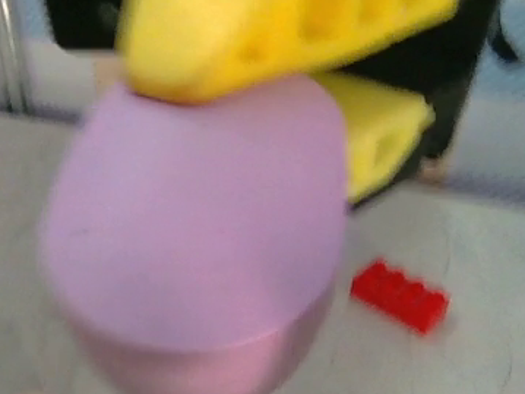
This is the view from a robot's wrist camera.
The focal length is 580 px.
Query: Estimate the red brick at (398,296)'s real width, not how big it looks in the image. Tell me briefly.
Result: Just about 3 cm.
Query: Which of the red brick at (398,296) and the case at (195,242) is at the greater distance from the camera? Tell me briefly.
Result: The red brick lies farther out.
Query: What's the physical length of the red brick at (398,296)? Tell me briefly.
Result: Around 7 cm long.
